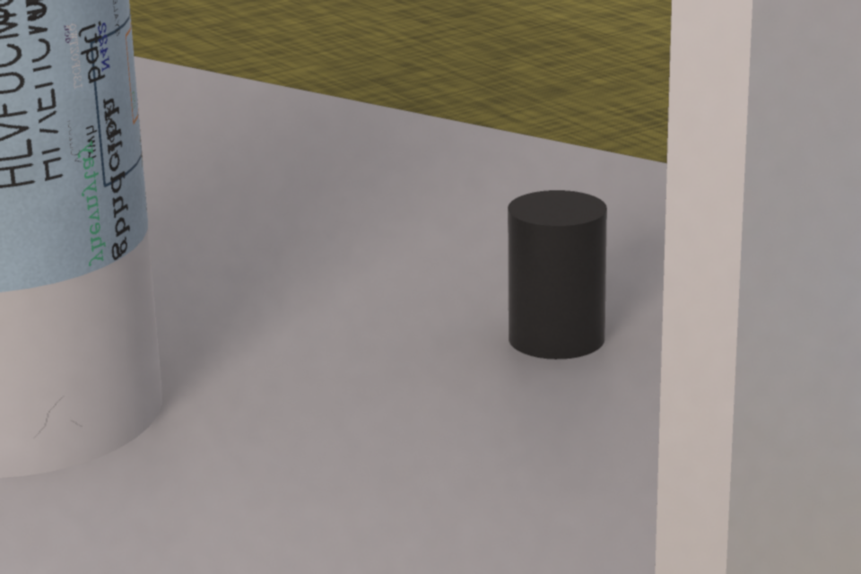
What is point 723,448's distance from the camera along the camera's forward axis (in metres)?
0.20

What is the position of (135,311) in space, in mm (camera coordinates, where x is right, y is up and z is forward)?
(-60, -5, 390)

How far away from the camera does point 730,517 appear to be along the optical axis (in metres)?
0.20

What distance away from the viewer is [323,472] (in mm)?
383

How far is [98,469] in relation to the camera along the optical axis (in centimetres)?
38.6

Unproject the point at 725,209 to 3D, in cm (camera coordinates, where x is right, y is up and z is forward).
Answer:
(2.8, 0.7, 18.5)

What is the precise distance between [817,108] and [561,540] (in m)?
0.18

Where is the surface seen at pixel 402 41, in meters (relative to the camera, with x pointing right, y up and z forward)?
(-0.010, 0.087, 0.688)

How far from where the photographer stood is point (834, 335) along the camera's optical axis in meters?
0.21

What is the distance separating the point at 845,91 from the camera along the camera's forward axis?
0.20 meters

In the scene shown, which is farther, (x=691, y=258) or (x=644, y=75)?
(x=644, y=75)

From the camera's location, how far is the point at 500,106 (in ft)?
2.03

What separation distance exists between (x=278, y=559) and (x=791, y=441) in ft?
0.54

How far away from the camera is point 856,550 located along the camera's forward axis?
233 mm

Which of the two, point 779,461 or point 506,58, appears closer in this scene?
point 779,461

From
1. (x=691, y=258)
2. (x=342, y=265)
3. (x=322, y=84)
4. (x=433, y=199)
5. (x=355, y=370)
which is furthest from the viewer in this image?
(x=322, y=84)

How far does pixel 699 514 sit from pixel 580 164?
34.9 centimetres

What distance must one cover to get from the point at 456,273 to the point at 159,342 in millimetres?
78

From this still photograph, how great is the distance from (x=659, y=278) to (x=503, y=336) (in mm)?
50

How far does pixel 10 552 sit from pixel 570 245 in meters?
0.14

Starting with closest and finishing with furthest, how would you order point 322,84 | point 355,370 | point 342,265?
point 355,370, point 342,265, point 322,84

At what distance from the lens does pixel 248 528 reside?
1.192 feet

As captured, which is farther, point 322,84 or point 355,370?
point 322,84
